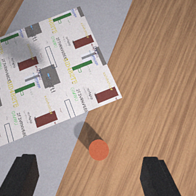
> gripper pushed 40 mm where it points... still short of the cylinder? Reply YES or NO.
YES
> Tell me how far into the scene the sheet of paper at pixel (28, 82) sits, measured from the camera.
324 mm
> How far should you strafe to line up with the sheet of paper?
left: 118 mm
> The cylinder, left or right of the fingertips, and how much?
right: 14 mm
